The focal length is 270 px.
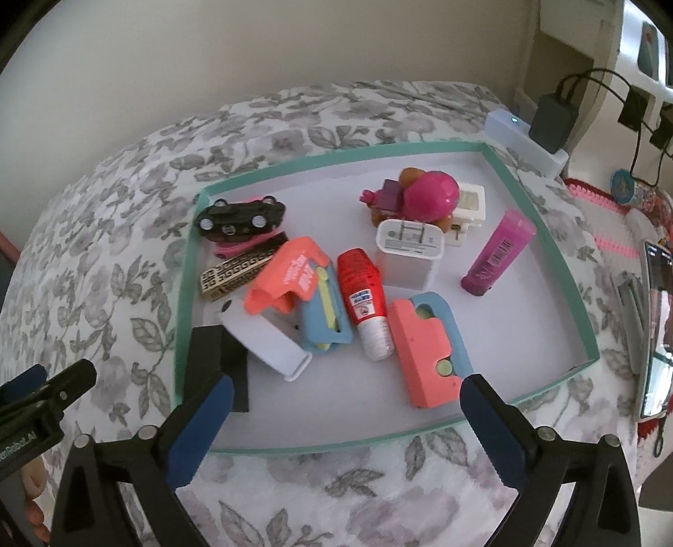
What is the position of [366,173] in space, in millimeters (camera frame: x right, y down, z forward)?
(28, -96, 249)

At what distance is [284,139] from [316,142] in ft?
0.132

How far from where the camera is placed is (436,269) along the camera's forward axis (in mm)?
163

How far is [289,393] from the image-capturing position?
6.38 inches

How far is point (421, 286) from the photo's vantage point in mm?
182

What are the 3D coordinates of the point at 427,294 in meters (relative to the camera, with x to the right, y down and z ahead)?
(0.057, 0.013, 0.165)

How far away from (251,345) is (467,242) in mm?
175

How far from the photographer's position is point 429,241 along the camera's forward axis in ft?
0.516

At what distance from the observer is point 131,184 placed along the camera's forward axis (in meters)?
0.334

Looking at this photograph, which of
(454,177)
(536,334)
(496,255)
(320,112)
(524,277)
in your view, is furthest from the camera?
(320,112)

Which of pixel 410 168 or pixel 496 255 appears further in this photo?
pixel 410 168

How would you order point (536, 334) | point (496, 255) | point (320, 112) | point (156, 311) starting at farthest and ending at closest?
point (320, 112) > point (156, 311) > point (536, 334) > point (496, 255)

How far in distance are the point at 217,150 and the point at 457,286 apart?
0.320 meters

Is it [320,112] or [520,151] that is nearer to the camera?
[520,151]

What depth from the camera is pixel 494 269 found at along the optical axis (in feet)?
0.479

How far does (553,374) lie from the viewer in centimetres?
14.0

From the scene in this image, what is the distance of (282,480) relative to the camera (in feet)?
0.440

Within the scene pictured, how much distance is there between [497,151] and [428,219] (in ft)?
0.661

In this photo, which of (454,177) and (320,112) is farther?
(320,112)

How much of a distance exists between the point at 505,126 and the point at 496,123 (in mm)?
14

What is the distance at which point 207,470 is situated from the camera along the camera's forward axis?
139 mm

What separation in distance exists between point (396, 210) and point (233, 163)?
0.716 feet

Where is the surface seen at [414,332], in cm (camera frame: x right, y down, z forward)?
(4.5, 3.4, 15.2)
